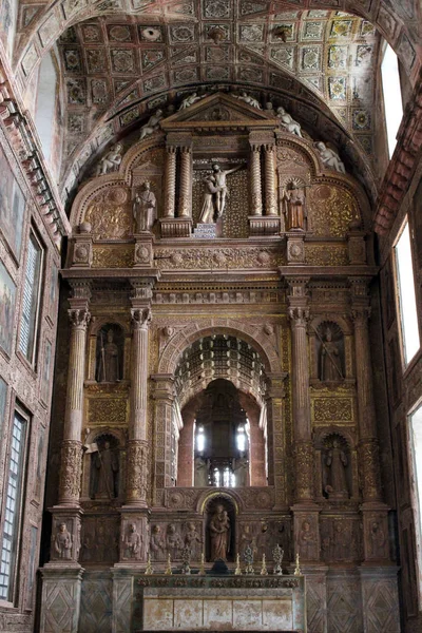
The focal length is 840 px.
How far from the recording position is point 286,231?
24.9 meters

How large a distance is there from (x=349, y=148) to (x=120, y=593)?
14.7 m

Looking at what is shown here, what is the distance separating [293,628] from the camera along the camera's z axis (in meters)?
17.8

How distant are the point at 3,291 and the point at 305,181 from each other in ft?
36.9

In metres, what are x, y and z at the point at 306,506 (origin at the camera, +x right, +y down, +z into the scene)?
(2.49, 4.97, 21.83)

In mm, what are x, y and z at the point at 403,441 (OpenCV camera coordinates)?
(4841, 3143, 21047)

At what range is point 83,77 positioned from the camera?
1000 inches

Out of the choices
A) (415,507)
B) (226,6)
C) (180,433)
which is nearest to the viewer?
(415,507)

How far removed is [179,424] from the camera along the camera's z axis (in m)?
35.9

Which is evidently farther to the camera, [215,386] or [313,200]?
[215,386]

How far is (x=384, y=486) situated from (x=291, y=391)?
3.57 meters

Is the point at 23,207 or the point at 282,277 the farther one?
the point at 282,277

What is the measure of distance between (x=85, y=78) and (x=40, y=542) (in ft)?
44.7

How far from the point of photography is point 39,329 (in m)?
21.9

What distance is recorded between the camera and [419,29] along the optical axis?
18.4m

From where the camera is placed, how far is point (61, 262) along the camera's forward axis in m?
24.7

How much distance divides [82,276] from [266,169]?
6518 millimetres

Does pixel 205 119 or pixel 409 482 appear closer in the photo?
pixel 409 482

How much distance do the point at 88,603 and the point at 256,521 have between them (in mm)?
4830

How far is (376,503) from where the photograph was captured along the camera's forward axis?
2175 cm

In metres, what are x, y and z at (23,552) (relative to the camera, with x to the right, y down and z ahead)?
(-4.43, 5.58, 19.81)

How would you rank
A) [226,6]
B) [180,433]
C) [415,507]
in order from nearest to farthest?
[415,507]
[226,6]
[180,433]

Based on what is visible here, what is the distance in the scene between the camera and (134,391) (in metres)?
23.3
